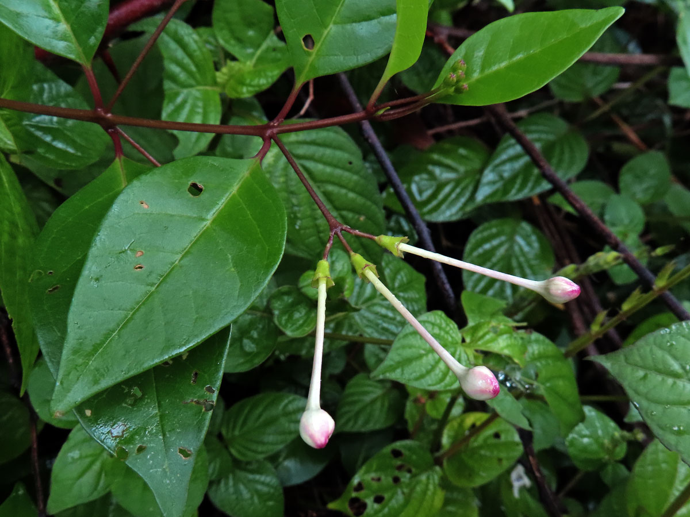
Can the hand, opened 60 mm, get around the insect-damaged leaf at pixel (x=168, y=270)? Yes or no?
yes
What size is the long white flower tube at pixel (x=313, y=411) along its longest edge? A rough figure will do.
43 mm.
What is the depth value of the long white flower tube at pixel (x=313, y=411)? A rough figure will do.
It's roughly 132 mm from the lens.
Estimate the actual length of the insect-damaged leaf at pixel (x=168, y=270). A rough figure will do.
Around 71 mm long.
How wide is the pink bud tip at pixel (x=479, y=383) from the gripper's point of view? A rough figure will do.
It measures about 8 mm.
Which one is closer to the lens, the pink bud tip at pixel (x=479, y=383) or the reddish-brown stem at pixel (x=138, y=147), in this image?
The pink bud tip sits closer.
